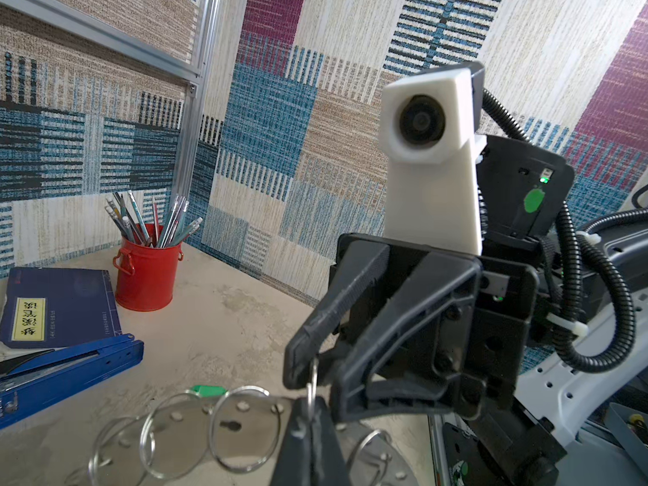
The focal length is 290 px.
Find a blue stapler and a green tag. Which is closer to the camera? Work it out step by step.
Blue stapler: pixel (29, 382), depth ≈ 30.4 cm
Green tag: pixel (534, 198), depth ≈ 17.6 cm
Compare the depths: 17.6 < 30.4
Closer: green tag
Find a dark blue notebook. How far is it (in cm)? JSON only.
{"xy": [60, 303], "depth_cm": 43.3}
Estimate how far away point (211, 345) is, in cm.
47.6
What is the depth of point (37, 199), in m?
0.49
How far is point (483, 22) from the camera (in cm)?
51.7
